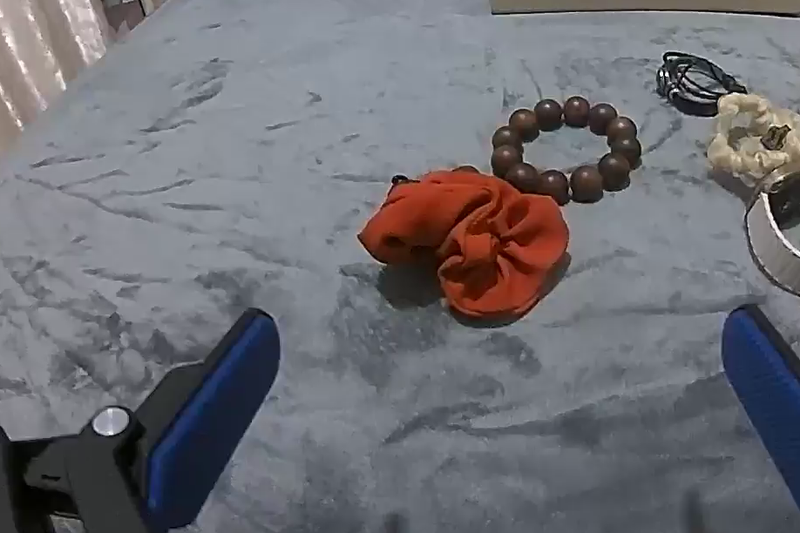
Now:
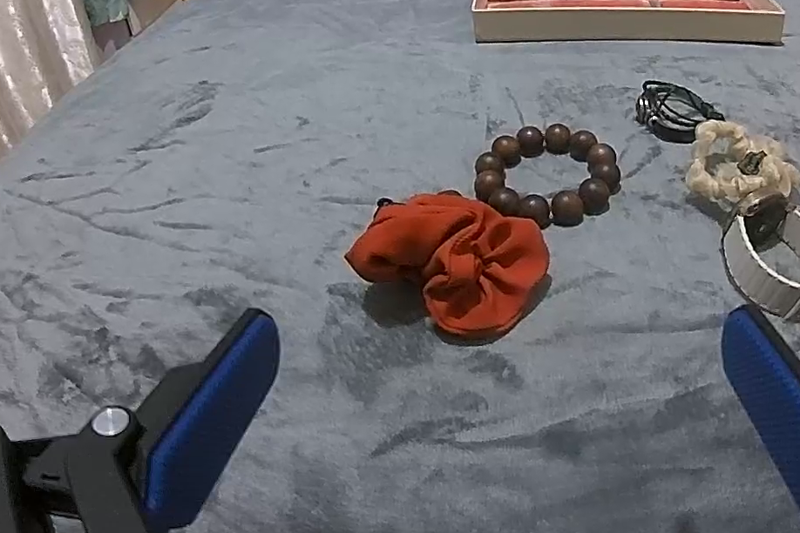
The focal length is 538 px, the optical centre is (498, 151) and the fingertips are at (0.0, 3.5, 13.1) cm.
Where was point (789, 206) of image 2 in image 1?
out of view
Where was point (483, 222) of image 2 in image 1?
[499, 200]
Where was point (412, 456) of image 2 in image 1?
[425, 444]
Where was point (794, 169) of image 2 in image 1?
out of view
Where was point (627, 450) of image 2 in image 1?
[646, 439]
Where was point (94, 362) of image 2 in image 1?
[105, 349]
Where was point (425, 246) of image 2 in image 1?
[439, 226]
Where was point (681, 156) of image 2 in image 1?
[702, 130]
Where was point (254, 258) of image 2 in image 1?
[264, 238]
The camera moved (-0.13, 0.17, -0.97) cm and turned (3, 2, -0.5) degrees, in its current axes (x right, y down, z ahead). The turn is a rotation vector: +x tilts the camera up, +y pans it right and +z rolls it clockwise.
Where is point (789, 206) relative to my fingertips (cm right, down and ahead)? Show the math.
In image 1: out of view, so can't triangulate
Depth by eye ≈ 28.3 cm
Right of the camera ≈ 17.1 cm
Down from the camera ≈ 3.3 cm
Offset = (right, down, depth) - fingertips = (17.1, 3.3, 28.3) - (0.0, 3.5, 13.1) = (17.1, -0.2, 15.2) cm
Between the fingers? no
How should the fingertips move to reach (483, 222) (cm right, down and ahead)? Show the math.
In image 1: (499, 200)
Lens distortion: small
With the camera's turn undone = (499, 200) rotated by (-3, -2, 0.5) degrees = (480, 229)
Shift in y = 229 - 222 = 7 px, too small to triangulate
Depth by eye ≈ 26.6 cm
Right of the camera = (x - centre x) × depth / focal length = (483 - 498) × 26.6 / 538 = -0.7 cm
Down from the camera = (y - centre y) × depth / focal length = (222 - 151) × 26.6 / 538 = 3.5 cm
Offset = (right, down, depth) - fingertips = (-0.7, 3.5, 26.6) - (0.0, 3.5, 13.1) = (-0.7, 0.0, 13.5) cm
Between the fingers? no
